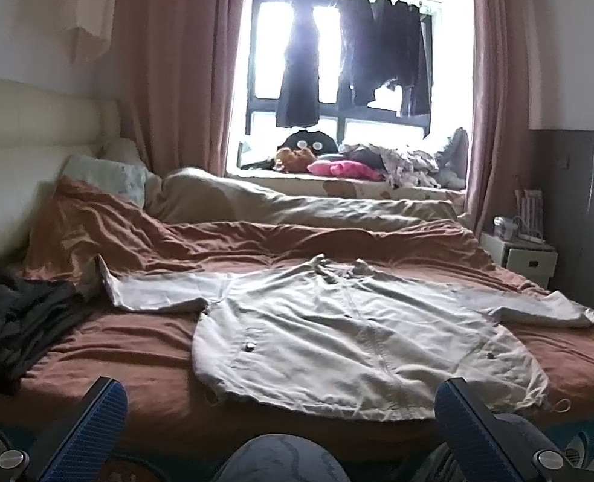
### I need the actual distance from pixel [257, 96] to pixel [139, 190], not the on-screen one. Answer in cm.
166 cm

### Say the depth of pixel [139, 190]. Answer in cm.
140 cm

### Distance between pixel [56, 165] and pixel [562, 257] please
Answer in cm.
257 cm

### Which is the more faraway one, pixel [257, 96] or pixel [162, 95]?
pixel [257, 96]

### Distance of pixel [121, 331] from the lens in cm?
63 cm

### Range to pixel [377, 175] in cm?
221 cm

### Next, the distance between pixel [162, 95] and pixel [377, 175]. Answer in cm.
133 cm

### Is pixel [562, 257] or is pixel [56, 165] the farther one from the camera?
pixel [562, 257]

